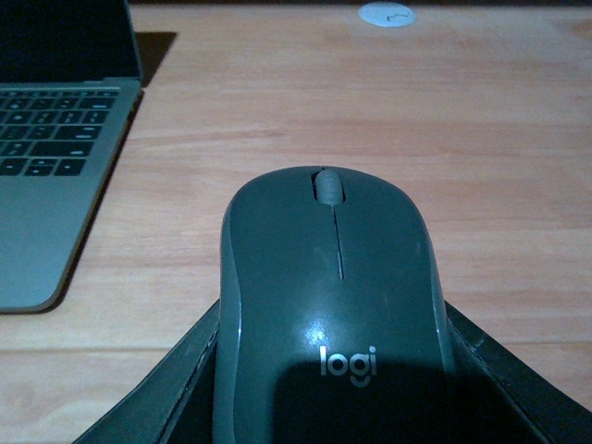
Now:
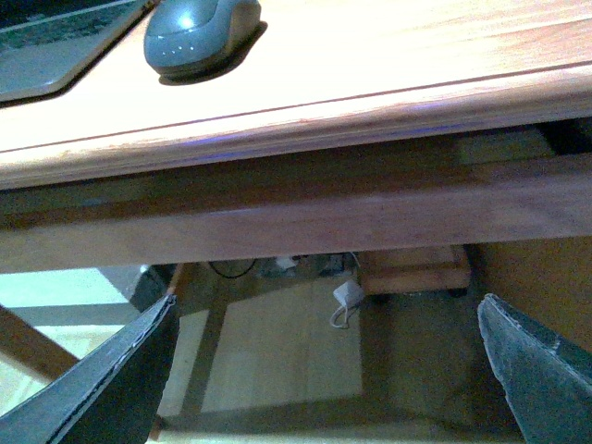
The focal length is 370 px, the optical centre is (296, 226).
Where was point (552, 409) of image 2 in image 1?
on the gripper
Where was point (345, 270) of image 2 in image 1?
hidden
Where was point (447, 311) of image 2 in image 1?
hidden
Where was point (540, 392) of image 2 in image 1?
on the gripper
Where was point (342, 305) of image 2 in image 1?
hidden
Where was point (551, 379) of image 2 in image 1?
on the gripper
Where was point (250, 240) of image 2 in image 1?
out of view
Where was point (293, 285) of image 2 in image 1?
hidden
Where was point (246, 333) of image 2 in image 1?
hidden
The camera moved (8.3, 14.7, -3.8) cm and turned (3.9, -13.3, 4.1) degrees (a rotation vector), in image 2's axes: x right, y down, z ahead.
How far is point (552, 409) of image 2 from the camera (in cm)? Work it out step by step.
Match in image 1: it moves with the camera, so can't triangulate
Estimated depth ≈ 7.6 cm
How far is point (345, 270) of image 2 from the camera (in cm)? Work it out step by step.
Match in image 1: hidden, so can't triangulate
Estimated depth ≈ 104.3 cm
